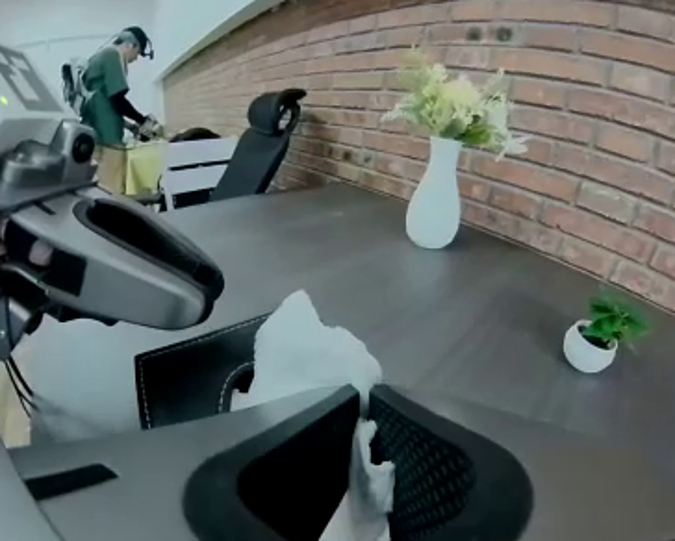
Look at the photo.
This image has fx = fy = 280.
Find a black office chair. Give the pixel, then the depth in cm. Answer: <264, 147>, 83 centimetres
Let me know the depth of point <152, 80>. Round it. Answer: Close to 276 centimetres.
